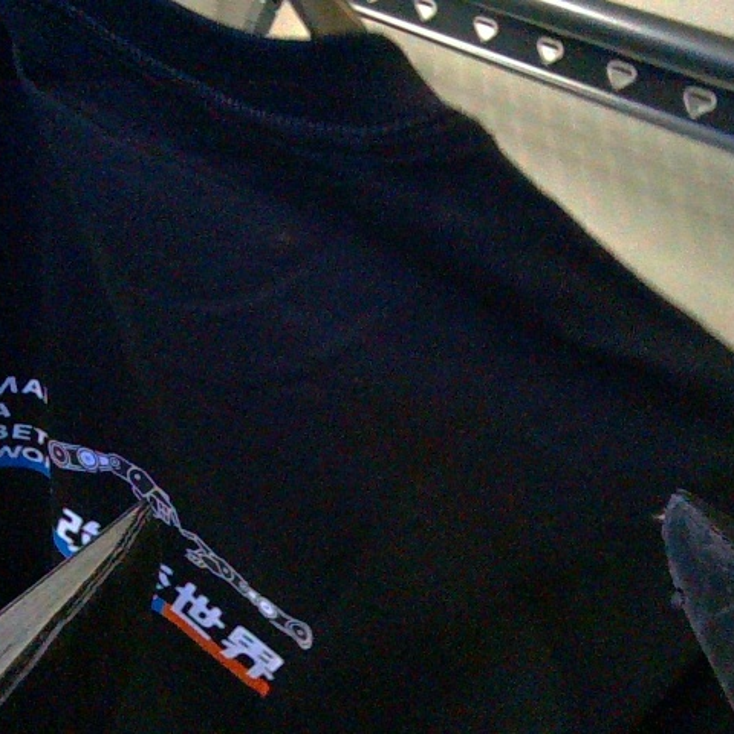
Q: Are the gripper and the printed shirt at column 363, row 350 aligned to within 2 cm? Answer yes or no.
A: yes
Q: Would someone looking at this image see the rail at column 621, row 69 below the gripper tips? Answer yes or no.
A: No.
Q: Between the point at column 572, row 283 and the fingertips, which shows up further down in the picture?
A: The fingertips are further down in the picture.
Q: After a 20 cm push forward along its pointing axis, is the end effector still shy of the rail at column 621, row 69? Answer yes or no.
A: yes
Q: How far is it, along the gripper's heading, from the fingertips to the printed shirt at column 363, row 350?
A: That'd be 74 mm.
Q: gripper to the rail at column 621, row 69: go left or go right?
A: I'd say right.
